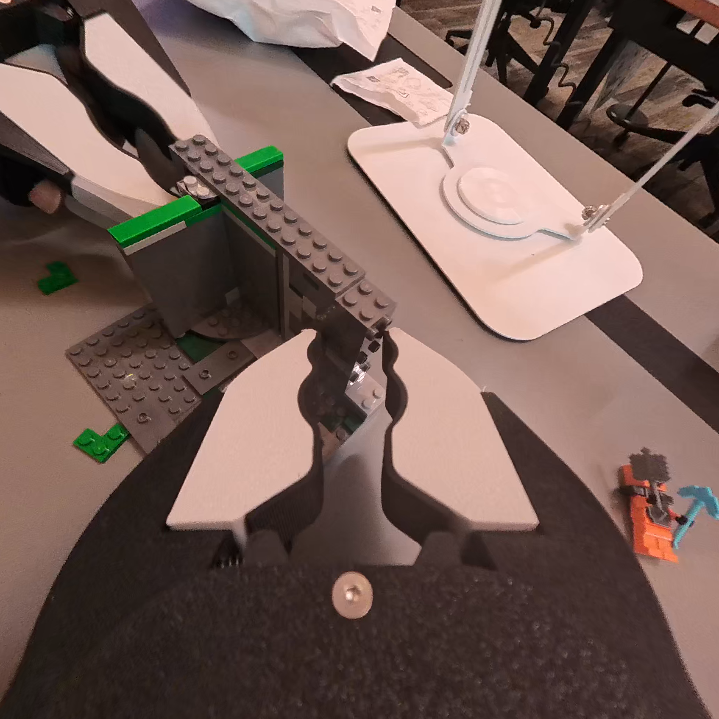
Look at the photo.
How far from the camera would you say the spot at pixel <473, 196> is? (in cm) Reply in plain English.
The spot at pixel <473, 196> sits about 26.4 centimeters away.
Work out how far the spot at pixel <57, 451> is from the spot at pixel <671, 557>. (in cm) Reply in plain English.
About 28.8 centimeters, straight-line.
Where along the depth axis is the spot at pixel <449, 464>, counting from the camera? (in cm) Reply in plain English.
7.4 centimeters or so.
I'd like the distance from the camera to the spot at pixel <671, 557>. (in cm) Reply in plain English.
I'd estimate 16.8 centimeters.
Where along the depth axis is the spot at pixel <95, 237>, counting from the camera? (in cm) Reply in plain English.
Maybe 20.0 centimeters.
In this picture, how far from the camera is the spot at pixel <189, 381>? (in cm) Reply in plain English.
Maybe 16.6 centimeters.
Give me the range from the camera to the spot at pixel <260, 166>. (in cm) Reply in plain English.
That's 14.7 centimeters.
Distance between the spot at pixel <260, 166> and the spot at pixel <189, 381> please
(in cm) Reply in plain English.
The distance is about 10.5 centimeters.
